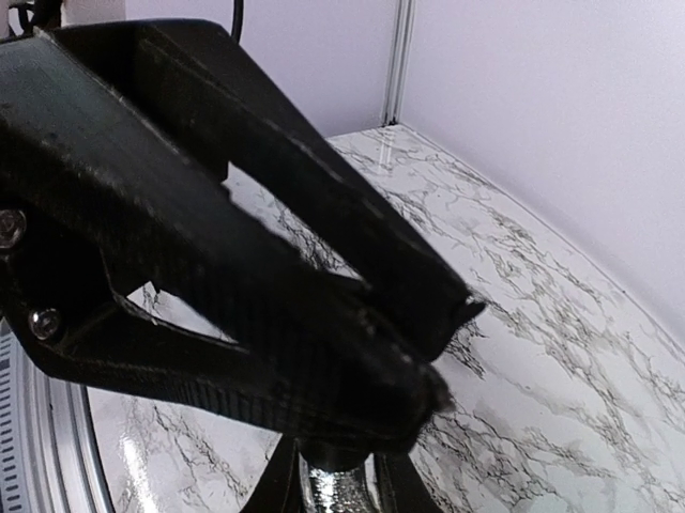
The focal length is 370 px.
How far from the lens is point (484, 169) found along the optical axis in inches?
26.84

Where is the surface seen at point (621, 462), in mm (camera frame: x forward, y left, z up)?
(271, -313, -227)

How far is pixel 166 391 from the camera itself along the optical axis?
0.176 ft

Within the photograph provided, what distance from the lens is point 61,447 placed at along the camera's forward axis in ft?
0.859

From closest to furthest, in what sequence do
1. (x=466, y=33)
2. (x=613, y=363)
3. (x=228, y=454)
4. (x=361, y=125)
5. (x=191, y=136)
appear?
(x=191, y=136), (x=228, y=454), (x=613, y=363), (x=466, y=33), (x=361, y=125)

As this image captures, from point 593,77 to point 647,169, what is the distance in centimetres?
16.3

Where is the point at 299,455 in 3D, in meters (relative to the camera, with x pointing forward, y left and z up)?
(0.074, 0.008, -0.045)

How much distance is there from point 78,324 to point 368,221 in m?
0.059

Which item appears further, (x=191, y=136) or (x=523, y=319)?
(x=523, y=319)

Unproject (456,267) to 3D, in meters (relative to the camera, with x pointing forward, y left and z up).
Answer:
(0.480, -0.166, -0.019)

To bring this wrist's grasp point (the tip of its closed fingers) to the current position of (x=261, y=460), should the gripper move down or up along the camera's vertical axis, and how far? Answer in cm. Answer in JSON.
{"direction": "down", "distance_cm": 13.0}

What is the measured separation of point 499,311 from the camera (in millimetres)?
428

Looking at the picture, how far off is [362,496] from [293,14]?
739mm

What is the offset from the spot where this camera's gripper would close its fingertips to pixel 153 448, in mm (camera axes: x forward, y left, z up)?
(187, 167, -128)

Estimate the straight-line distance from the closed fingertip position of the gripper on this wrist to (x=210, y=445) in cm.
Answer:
25.9

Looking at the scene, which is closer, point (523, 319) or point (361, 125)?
point (523, 319)

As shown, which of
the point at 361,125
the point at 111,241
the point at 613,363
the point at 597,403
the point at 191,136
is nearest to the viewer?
the point at 111,241

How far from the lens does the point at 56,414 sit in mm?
286

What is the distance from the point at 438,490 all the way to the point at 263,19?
0.741m

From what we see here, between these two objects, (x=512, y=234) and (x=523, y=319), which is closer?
(x=523, y=319)

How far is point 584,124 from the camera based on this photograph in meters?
0.472

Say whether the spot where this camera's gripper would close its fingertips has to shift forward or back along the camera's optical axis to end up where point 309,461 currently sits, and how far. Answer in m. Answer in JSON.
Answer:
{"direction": "back", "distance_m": 0.021}

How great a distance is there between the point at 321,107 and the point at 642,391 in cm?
78.5

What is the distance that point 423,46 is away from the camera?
0.711 metres

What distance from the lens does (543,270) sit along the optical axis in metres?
0.485

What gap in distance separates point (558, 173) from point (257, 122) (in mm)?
648

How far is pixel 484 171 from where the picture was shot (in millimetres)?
681
